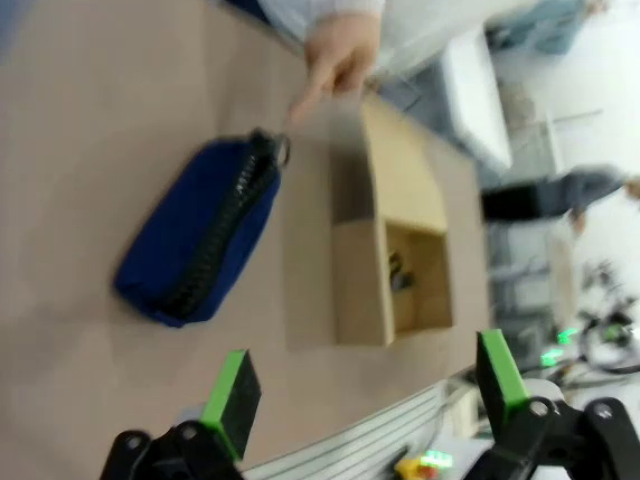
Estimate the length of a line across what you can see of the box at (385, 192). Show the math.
Physical span ≈ 41.0 cm
Endpoints: (379, 99), (395, 339)
Apparent span = √((395 - 379)² + (339 - 99)²) = 241 px
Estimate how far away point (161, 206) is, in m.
0.35
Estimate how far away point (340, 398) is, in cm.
56.2
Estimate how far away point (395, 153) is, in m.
0.64
